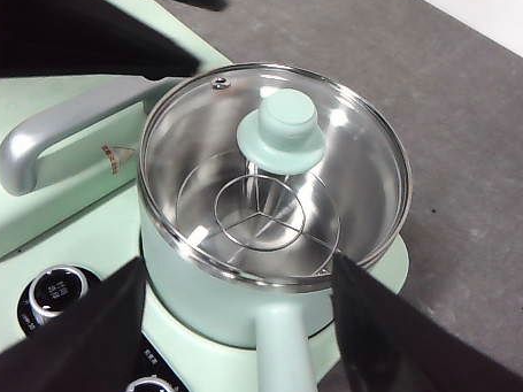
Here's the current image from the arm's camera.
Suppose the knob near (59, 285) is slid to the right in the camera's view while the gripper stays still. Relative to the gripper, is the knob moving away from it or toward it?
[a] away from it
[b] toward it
b

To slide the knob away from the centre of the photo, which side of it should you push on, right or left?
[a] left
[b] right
b

